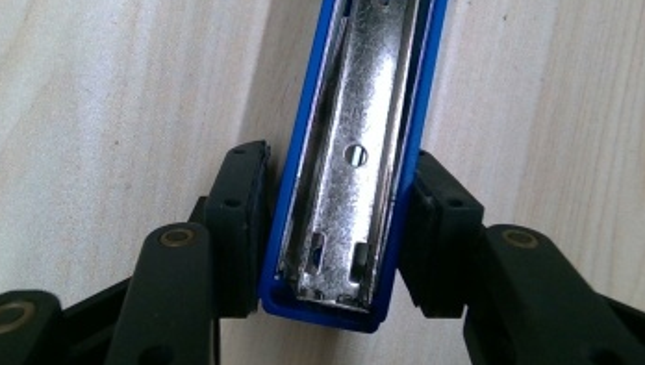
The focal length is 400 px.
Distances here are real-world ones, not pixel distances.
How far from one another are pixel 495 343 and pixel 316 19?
0.297ft

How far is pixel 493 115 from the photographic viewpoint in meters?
0.121

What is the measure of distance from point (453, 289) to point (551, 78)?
8.2cm

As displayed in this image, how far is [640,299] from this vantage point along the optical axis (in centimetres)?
12.7

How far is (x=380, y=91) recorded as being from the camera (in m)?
0.084

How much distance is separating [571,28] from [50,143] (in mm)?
153

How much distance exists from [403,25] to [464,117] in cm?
4.4

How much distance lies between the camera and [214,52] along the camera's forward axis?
0.108 m

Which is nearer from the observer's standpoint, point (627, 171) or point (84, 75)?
point (84, 75)

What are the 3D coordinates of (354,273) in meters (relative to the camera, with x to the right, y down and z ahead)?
(0.006, 0.018, 0.081)

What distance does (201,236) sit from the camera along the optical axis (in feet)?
0.226

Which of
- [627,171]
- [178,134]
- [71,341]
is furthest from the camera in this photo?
[627,171]

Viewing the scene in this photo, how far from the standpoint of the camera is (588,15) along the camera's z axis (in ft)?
0.414

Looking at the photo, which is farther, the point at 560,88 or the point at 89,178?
the point at 560,88

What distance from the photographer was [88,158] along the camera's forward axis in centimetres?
10.3

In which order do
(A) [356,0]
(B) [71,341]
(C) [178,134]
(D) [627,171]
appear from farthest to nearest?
(D) [627,171] > (C) [178,134] > (A) [356,0] > (B) [71,341]

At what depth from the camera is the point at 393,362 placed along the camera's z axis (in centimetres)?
11.5

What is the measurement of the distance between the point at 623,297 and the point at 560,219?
3.1cm

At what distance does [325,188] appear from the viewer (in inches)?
3.24

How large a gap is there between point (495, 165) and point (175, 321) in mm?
100

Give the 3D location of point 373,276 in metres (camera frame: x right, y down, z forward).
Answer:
(0.010, 0.018, 0.079)

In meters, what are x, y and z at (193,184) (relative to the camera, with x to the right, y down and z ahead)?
(-0.035, 0.000, 0.107)

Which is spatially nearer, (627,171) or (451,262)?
(451,262)
